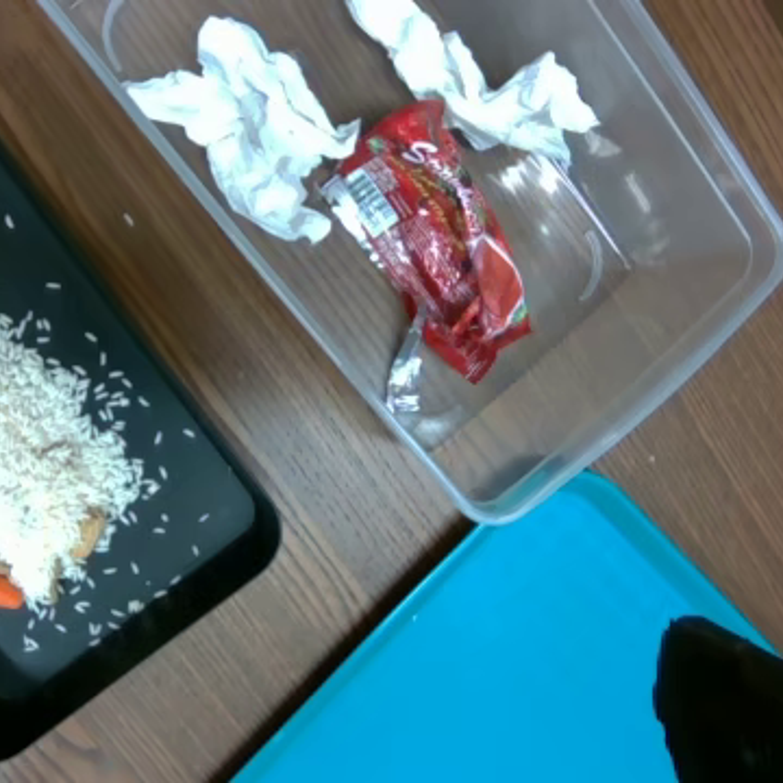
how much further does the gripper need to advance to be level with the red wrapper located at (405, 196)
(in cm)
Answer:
28.2 cm more.
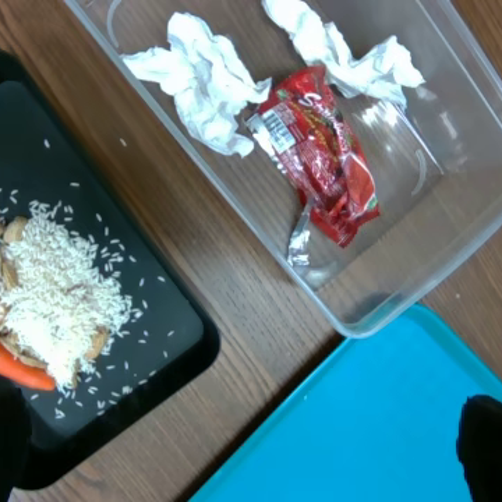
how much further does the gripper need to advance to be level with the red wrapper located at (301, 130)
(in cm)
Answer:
28.2 cm more.
